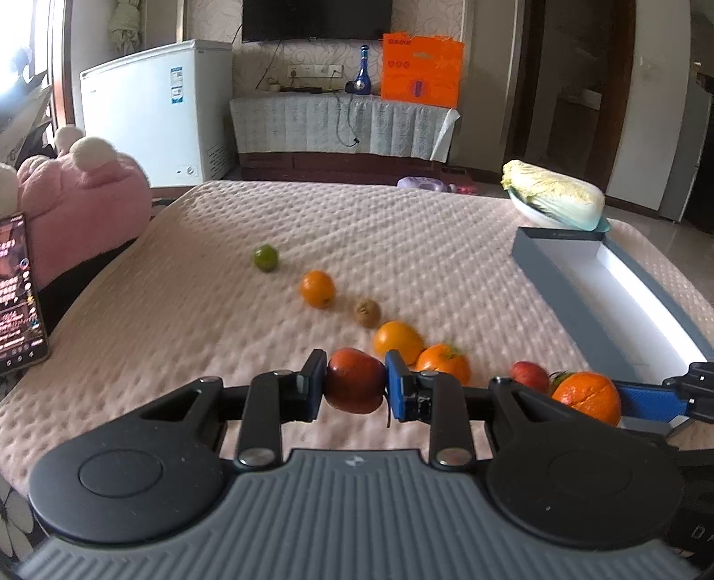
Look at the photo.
### Does the dark red round apple miss out on being the more distant of it and the green lime from the lens?
Yes

### If the pink dimpled bed cover at (178, 321) were pushed sideways toward the image's nearest edge, would it go right or left?
Left

### If the pink dimpled bed cover at (178, 321) slid sideways at a constant speed, which way, right or left, would get it out of the photo sooner?
Left

### Does the dark red round apple fall short of being as close to the camera as the green lime?
No

